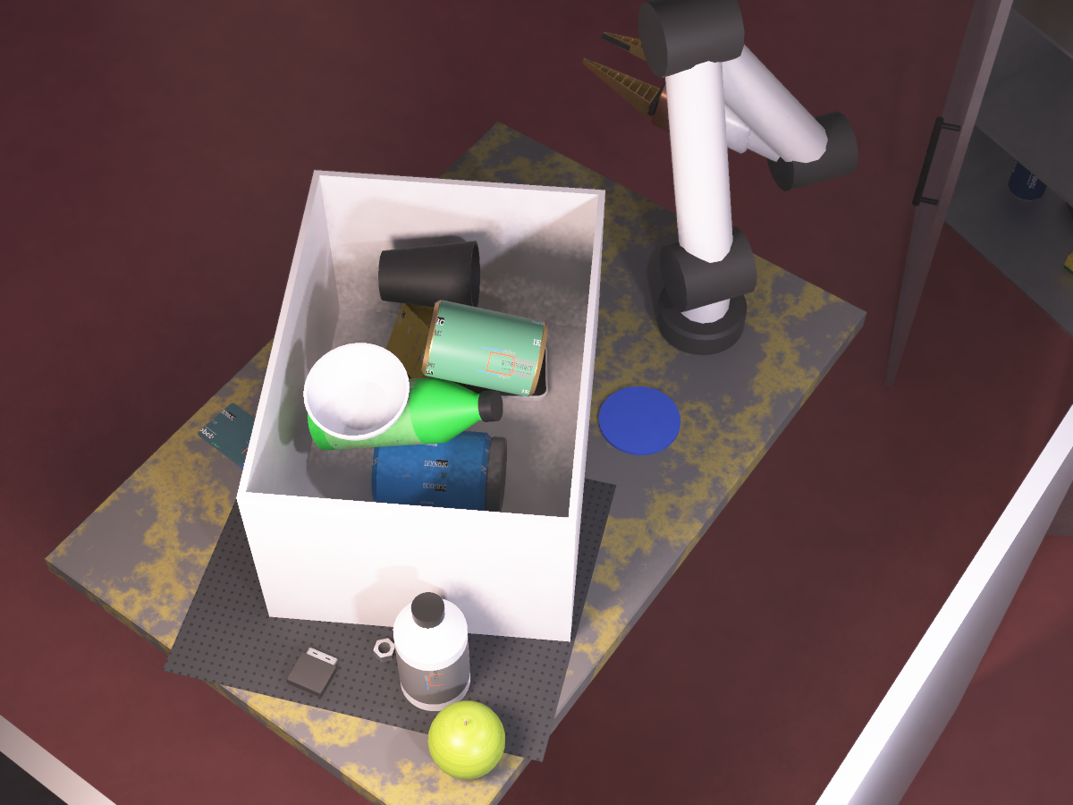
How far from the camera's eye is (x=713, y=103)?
1.596 m

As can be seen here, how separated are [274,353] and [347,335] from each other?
292 mm

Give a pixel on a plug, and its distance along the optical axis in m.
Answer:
(313, 672), 1.537 m

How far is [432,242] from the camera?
5.585 feet

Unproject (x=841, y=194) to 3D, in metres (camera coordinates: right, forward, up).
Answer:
(0.557, 2.902, 0.379)

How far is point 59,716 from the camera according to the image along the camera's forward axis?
2.297m

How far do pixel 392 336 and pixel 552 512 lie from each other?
259 millimetres

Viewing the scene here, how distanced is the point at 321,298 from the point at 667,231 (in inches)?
17.26

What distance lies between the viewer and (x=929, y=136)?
2.990 metres

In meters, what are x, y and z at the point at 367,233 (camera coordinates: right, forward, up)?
(-0.181, 1.699, 0.181)

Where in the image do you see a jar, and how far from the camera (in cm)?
(443, 473), 158.8 cm

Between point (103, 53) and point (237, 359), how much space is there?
2.710 ft

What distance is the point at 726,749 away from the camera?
89.40 inches

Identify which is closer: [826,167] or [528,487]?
[528,487]

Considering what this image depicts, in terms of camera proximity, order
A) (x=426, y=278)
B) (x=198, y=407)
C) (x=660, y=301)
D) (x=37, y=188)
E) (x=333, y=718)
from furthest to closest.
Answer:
(x=37, y=188), (x=198, y=407), (x=660, y=301), (x=426, y=278), (x=333, y=718)

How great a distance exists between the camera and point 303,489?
1.667 meters

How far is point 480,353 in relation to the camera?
1493 mm

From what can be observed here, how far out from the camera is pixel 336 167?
2936 millimetres

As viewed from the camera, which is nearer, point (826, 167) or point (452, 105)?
point (826, 167)
